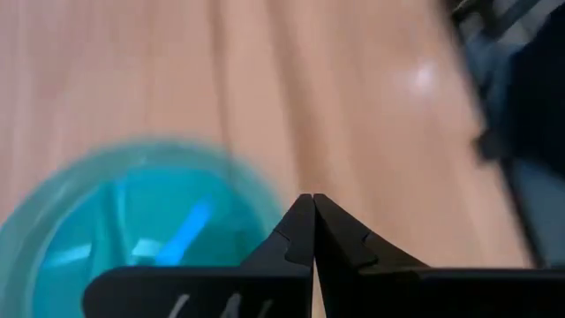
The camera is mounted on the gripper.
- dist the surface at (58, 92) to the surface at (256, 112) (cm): 13
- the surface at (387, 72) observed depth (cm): 25
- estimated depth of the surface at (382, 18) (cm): 28
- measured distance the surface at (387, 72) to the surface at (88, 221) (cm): 25
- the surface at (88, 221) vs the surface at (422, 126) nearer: surface at (88, 221)
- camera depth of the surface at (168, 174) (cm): 18
